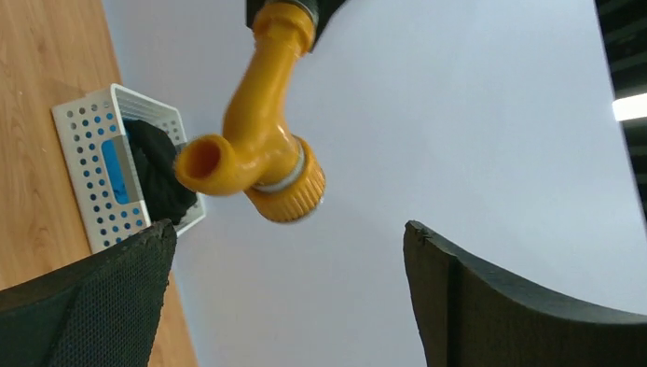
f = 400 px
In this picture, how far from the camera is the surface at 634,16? roughly 1.958 meters
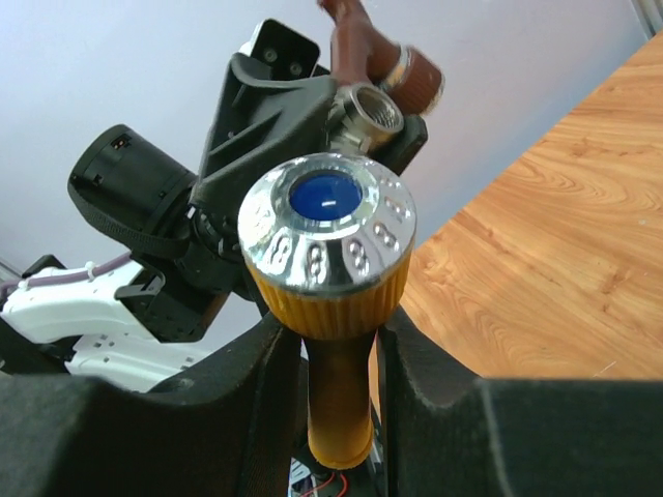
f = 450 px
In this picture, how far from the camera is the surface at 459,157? roughly 0.715 meters
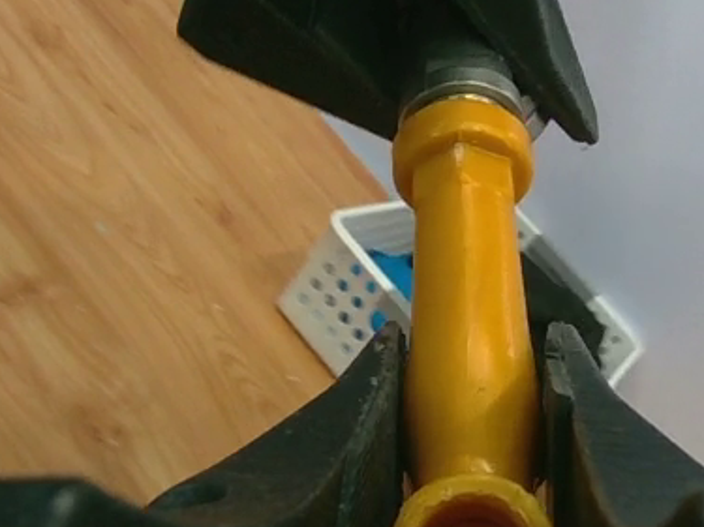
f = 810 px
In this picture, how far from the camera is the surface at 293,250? roughly 0.638 meters
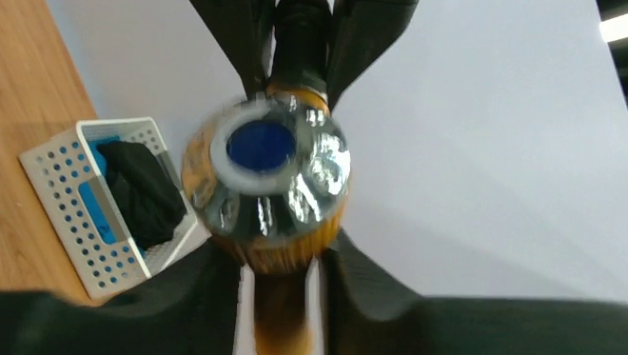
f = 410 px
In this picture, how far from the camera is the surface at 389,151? roughly 0.774 meters
